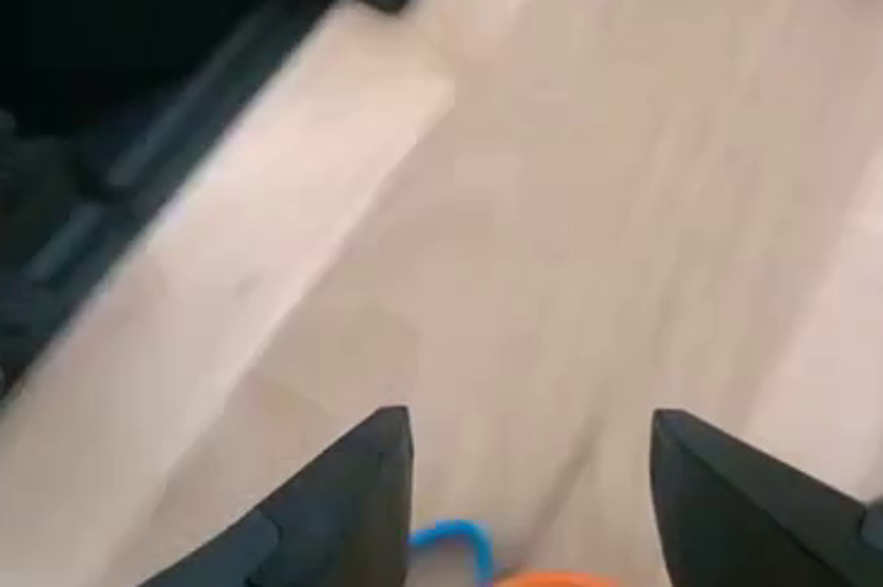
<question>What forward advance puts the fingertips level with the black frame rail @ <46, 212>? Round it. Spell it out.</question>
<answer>Seven centimetres</answer>
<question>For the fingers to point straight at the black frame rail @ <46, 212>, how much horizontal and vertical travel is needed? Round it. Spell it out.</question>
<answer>Left ten centimetres; up two centimetres</answer>
